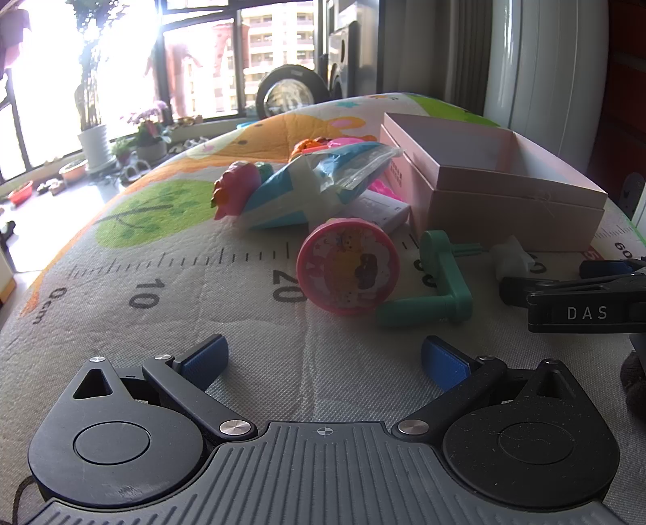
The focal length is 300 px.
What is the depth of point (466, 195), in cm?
19.2
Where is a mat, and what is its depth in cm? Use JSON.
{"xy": [182, 290], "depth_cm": 18.5}
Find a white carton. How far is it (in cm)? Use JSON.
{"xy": [379, 211], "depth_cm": 22.9}
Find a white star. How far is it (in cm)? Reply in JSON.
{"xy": [510, 258], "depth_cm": 18.5}
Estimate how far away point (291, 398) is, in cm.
13.2
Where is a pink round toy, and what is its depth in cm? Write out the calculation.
Pixel: (349, 270)
Edges: (296, 266), (399, 266)
Span in the image = 399 - 296 = 103 px
Real span: about 5.5 cm
Distance from the camera = focal length * real span / span in the image = 300 * 5.5 / 103 = 16.0 cm
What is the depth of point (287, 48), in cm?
195.3
